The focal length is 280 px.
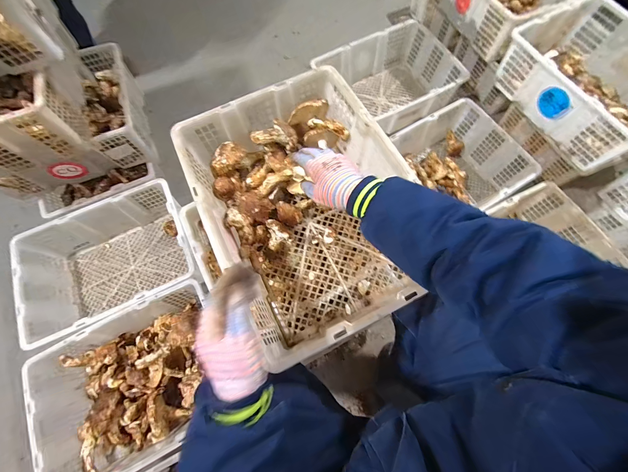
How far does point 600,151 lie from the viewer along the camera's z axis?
29.65 inches

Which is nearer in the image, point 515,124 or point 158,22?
point 515,124

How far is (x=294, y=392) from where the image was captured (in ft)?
1.383

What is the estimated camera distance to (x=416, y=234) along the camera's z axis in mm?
346

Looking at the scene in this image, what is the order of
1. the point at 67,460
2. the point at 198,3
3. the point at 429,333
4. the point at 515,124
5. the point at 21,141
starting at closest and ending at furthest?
the point at 429,333
the point at 21,141
the point at 67,460
the point at 515,124
the point at 198,3

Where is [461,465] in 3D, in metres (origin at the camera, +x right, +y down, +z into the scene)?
(0.110, 0.172, 0.205)

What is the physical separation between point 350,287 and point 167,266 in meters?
0.672

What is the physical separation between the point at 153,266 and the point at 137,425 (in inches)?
17.75

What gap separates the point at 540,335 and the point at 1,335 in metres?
1.427

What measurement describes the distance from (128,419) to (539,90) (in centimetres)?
146.4

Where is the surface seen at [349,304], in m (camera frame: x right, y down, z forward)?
(0.073, 0.140, 0.561)

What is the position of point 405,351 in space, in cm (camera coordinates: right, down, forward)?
(19.0, 23.9, 57.1)

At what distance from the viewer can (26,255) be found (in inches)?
31.33

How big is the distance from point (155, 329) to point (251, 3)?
4.418ft

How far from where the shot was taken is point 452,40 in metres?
1.104

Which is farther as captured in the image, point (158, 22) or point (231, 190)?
point (158, 22)

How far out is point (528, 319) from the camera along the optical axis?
0.252m

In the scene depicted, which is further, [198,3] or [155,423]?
[198,3]

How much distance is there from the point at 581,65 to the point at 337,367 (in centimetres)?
126.9

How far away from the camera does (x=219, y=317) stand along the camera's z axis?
0.294 m

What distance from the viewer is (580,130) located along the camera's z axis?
0.764 metres

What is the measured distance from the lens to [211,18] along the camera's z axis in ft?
3.848

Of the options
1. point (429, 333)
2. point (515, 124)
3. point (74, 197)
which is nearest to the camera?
point (429, 333)
